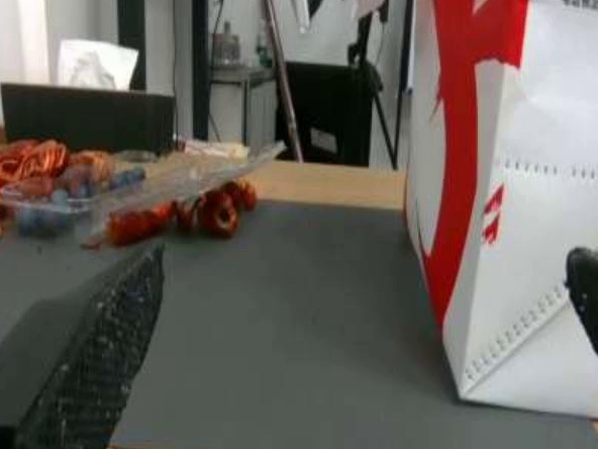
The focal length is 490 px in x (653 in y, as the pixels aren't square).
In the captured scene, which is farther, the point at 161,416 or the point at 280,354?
the point at 280,354

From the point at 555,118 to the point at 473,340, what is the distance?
9.3 cm

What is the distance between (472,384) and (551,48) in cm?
13.4

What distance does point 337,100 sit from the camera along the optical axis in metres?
2.616

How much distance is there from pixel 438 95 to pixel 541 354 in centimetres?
13.7

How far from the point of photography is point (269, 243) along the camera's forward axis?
481mm

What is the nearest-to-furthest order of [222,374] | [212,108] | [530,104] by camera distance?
1. [530,104]
2. [222,374]
3. [212,108]

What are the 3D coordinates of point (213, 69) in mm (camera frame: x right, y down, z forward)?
(-324, -440, 1895)

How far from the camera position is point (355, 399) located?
270mm

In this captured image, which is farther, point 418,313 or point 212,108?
point 212,108

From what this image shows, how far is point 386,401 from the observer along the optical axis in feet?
0.882

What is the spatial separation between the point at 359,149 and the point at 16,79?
1.768 m

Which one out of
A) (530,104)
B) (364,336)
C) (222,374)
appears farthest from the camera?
(364,336)

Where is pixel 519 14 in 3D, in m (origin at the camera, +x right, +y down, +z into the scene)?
(0.102, -0.072, 0.223)

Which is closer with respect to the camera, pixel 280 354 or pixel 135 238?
pixel 280 354

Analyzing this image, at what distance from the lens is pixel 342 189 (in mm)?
688

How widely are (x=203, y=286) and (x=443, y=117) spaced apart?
0.203m

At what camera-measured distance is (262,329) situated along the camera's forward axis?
33.4 cm

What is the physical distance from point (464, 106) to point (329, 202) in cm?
35.1

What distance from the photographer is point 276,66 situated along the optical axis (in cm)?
253.1

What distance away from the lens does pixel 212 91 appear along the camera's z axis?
1904 millimetres

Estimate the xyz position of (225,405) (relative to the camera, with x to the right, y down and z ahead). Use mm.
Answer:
(-39, 73, 264)

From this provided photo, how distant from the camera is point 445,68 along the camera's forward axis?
0.998 feet
